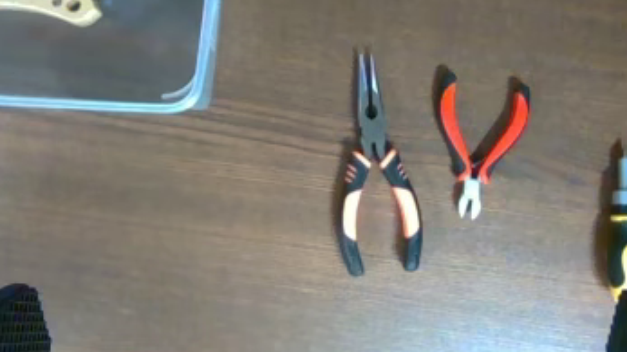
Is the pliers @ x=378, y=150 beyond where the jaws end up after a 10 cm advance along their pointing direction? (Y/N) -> Y.
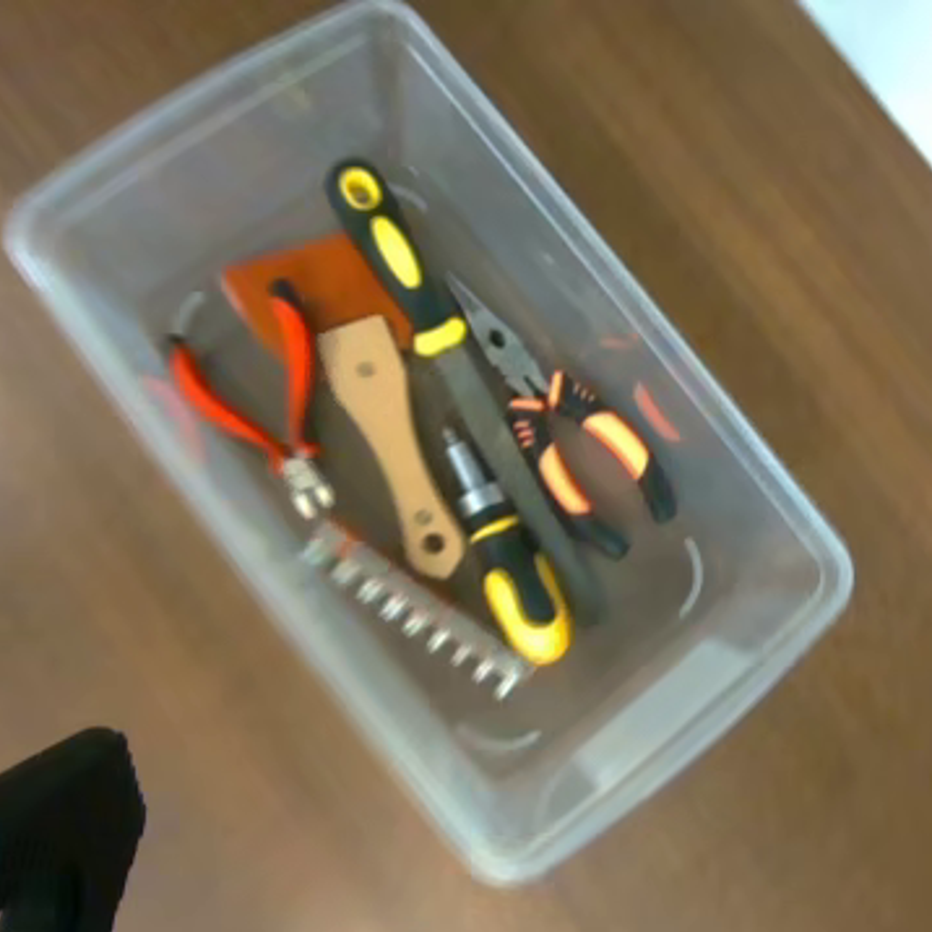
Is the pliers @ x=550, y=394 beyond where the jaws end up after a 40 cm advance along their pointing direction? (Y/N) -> N.
